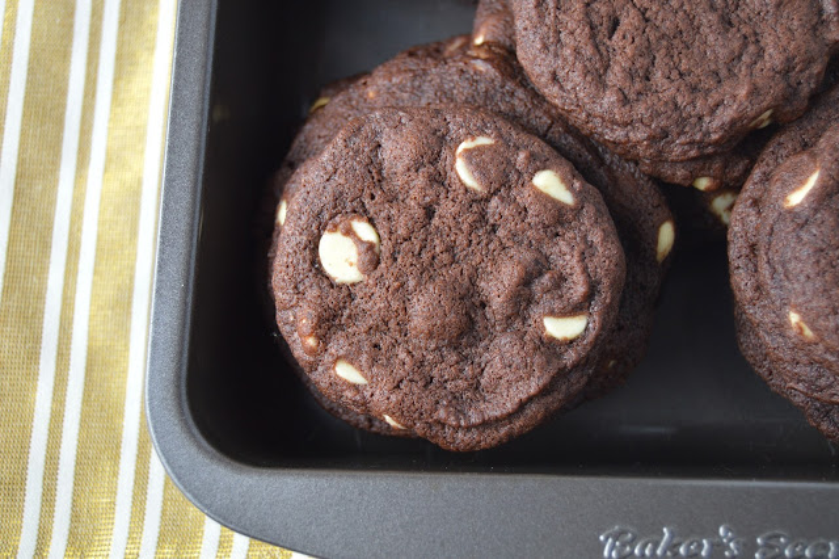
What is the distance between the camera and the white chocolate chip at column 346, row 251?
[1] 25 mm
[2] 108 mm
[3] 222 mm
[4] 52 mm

3

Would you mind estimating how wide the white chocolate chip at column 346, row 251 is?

11 mm

